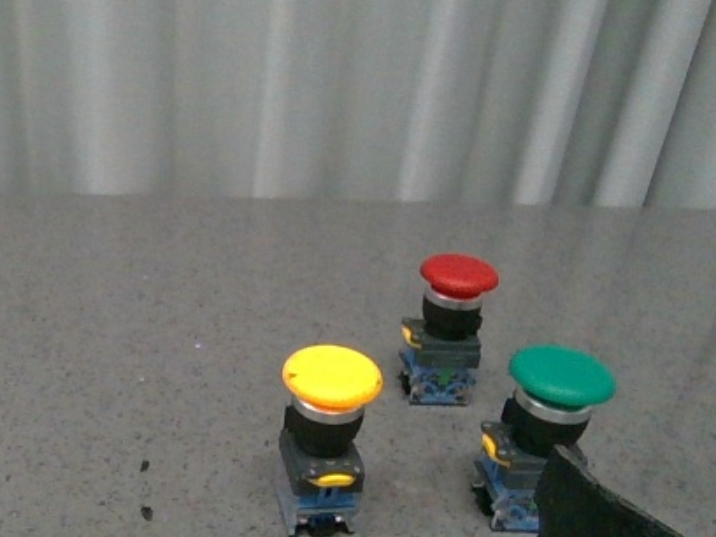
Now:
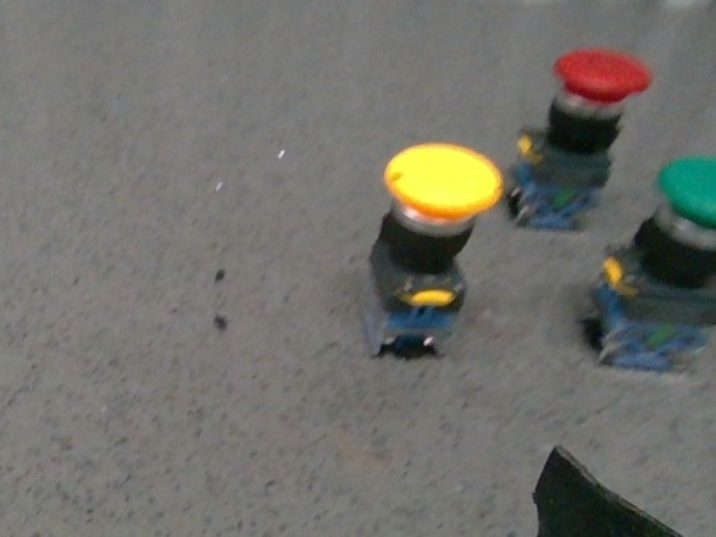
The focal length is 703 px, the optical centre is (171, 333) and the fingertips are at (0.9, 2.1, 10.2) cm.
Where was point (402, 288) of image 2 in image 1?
[308, 473]
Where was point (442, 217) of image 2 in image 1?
[334, 409]
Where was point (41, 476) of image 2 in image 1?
out of view
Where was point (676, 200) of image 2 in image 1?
[526, 385]
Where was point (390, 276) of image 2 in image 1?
[296, 462]
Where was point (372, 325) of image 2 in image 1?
[287, 507]
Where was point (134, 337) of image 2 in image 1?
[64, 532]
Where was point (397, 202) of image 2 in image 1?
[295, 397]
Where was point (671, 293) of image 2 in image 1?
[539, 463]
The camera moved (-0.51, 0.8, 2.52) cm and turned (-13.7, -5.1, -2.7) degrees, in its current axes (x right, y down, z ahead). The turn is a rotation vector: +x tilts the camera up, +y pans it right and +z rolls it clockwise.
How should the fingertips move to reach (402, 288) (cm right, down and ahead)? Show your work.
In image 1: (308, 473)
Lens distortion: small
Corrected for the turn = (308, 473) rotated by (13.7, 5.1, 2.7) degrees = (368, 312)
Shift in x = 368 − 402 = -34 px
Pixels from centre = 368 − 171 = 197 px
Depth = (focal length × move right − pixels from centre × move ahead) ÷ shift = (703 × (-0.51) − 197 × 2.52) ÷ (-34) = (-358.53 − 496.44) ÷ (-34) = -854.97 ÷ (-34) = 25.1 cm
Right of the camera = (x − centre x) × depth ÷ focal length = (402 − 171) × 25.1 ÷ 703 = 8.2 cm
Down from the camera = (y − centre y) × depth ÷ focal length = (288 − 333) × 25.1 ÷ 703 = -1.6 cm
Offset = (right, down, depth) − fingertips = (8.2, -1.6, 25.1) − (0.9, 2.1, 10.2) = (7.3, -3.7, 14.9) cm
Between the fingers? no
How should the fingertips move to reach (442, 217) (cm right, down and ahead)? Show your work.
In image 1: (334, 409)
Lens distortion: small
Corrected for the turn = (334, 409) rotated by (13.7, 5.1, 2.7) degrees = (402, 249)
Shift in x = 402 − 442 = -40 px
Pixels from centre = 402 − 171 = 231 px
Depth = (focal length × move right − pixels from centre × move ahead) ÷ shift = (703 × (-0.51) − 231 × 2.52) ÷ (-40) = (-358.53 − 582.12) ÷ (-40) = -940.65 ÷ (-40) = 23.5 cm
Right of the camera = (x − centre x) × depth ÷ focal length = (442 − 171) × 23.5 ÷ 703 = 9.1 cm
Down from the camera = (y − centre y) × depth ÷ focal length = (217 − 333) × 23.5 ÷ 703 = -3.9 cm
Offset = (right, down, depth) − fingertips = (9.1, -3.9, 23.5) − (0.9, 2.1, 10.2) = (8.2, -6.0, 13.3) cm
Between the fingers? no
